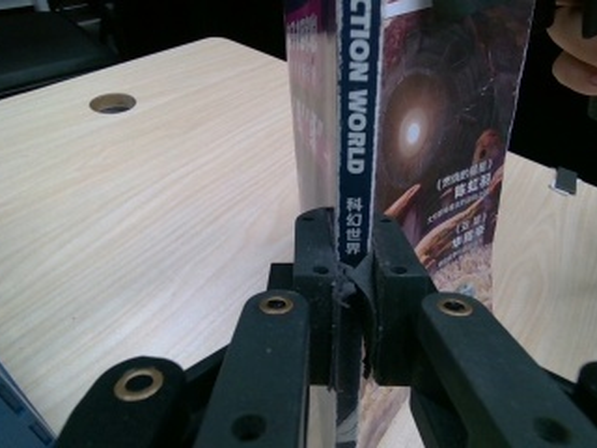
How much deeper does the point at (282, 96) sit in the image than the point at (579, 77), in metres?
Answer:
0.307 m
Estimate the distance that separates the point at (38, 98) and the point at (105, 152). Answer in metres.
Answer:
0.142 m
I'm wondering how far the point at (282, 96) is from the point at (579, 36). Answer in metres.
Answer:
0.366 m
